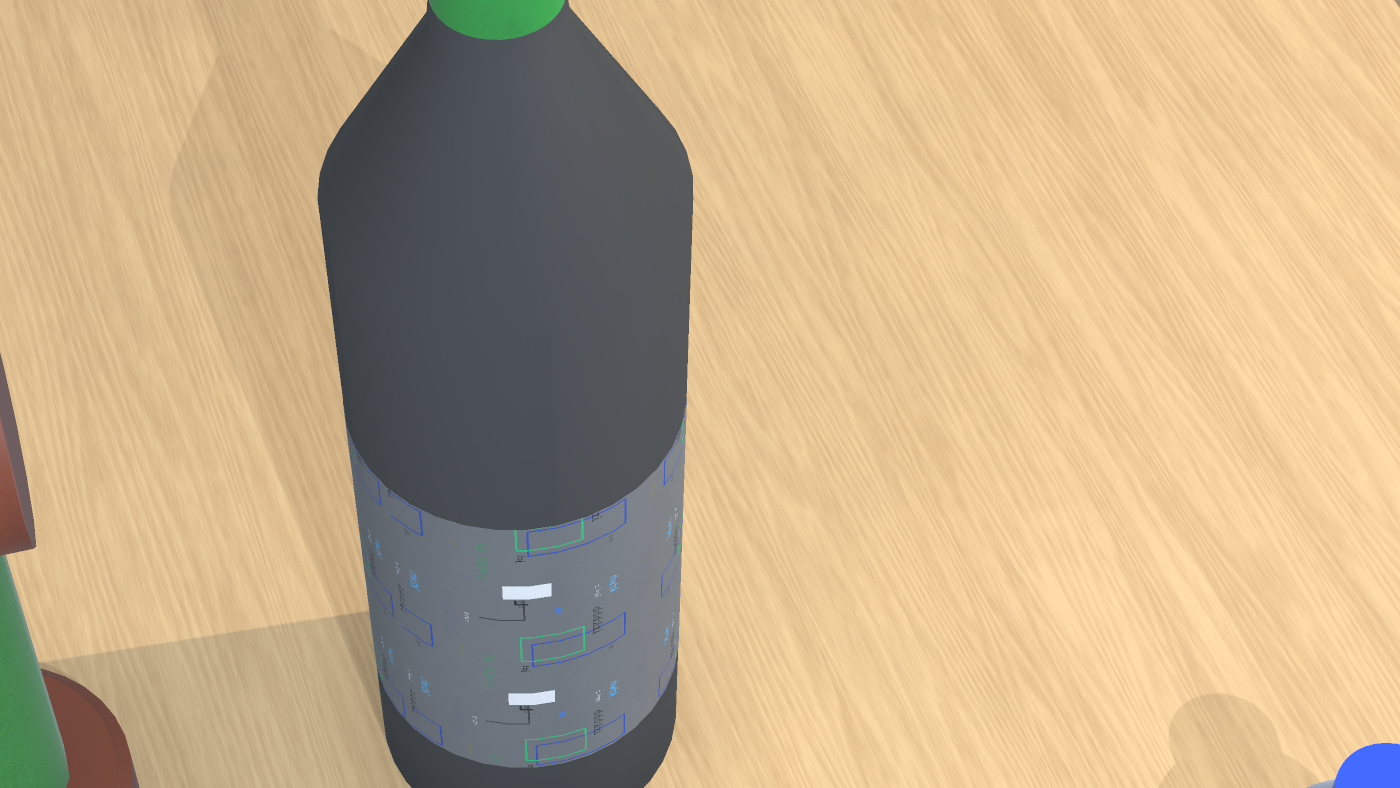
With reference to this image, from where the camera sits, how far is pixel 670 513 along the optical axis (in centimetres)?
71.8

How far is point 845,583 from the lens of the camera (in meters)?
0.858

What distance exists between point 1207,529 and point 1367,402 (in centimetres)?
7.9

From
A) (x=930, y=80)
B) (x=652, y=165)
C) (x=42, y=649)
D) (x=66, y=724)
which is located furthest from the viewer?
(x=930, y=80)

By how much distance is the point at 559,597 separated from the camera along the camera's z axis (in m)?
0.705

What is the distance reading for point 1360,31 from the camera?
3.331 ft

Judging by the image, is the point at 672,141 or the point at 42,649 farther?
the point at 42,649

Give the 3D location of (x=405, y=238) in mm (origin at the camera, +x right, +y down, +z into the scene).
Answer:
(-66, -35, 614)

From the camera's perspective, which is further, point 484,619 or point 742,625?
point 742,625

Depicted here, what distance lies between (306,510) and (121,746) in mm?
118

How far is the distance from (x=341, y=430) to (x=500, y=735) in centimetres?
16.9

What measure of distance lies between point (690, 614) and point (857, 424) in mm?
93

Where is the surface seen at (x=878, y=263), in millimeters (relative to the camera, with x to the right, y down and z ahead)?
(61, -45, 940)

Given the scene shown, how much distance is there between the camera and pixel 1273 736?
82.8 centimetres

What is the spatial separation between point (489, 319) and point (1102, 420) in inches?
13.26

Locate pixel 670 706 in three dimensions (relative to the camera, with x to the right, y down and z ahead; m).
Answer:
(-0.009, 0.091, 0.803)

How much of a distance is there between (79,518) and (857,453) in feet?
0.815

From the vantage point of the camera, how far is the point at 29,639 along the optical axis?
0.723 meters

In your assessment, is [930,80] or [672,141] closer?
[672,141]

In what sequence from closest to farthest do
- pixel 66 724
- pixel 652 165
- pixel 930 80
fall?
pixel 652 165 → pixel 66 724 → pixel 930 80

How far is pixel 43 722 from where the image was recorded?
0.738 metres

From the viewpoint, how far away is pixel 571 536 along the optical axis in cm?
68.5

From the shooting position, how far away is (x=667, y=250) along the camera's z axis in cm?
63.1
